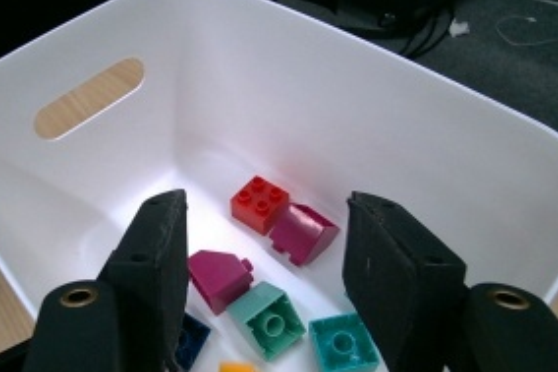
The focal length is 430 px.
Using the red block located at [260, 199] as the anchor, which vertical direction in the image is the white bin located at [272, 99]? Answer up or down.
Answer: Up.
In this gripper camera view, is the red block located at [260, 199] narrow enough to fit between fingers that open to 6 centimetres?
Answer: Yep.
